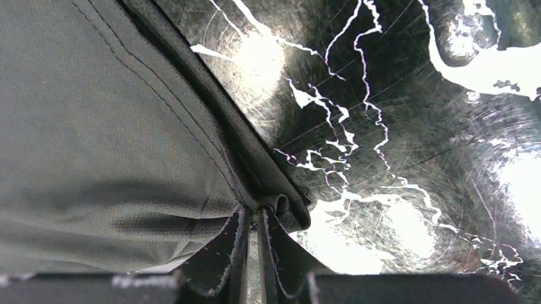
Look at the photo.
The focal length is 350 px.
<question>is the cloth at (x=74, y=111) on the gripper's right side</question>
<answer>No</answer>
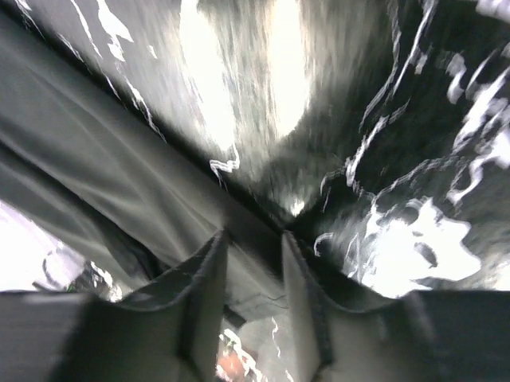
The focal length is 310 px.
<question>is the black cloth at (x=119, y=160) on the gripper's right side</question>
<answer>No</answer>
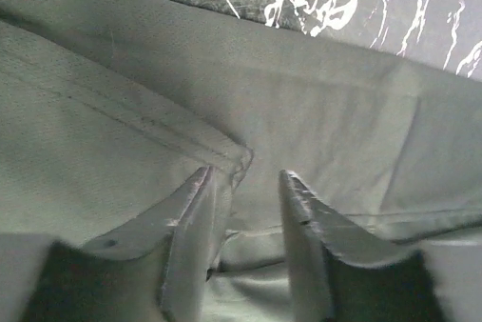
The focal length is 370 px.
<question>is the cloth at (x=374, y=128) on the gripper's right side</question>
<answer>Yes</answer>
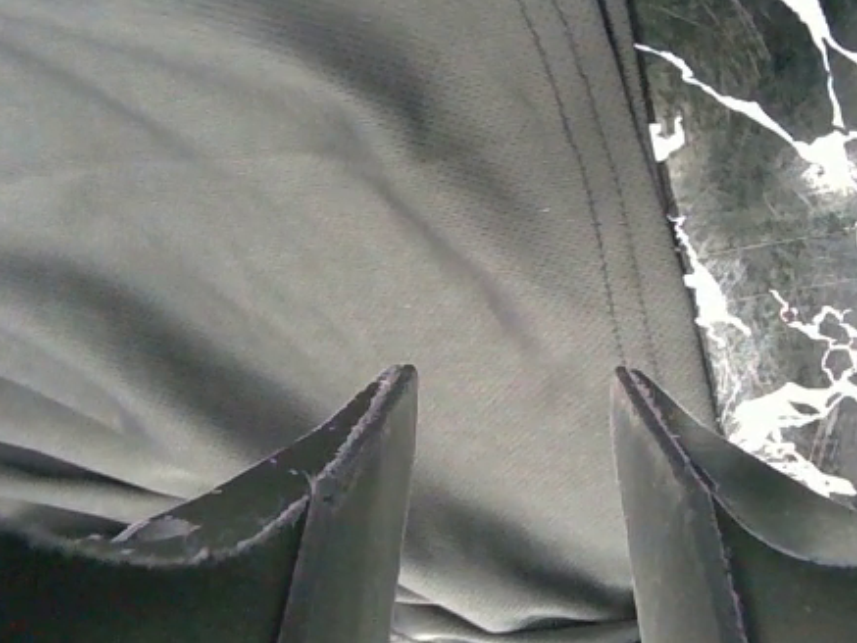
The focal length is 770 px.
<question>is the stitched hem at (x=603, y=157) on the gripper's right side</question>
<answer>Yes</answer>
